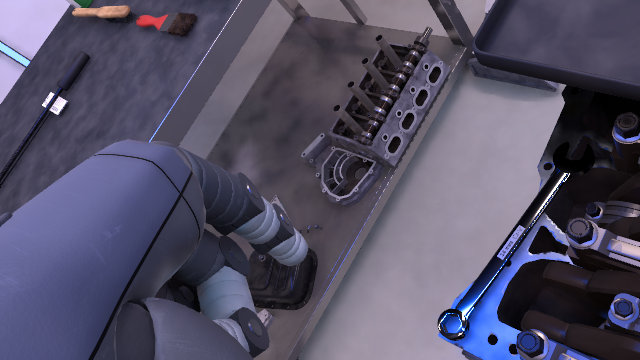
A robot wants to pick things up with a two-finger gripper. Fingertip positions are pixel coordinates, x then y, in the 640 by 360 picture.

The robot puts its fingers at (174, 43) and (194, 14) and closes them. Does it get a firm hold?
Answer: No

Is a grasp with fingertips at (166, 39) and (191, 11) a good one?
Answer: Yes

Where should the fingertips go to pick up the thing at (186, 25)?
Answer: [[158, 39], [177, 11]]

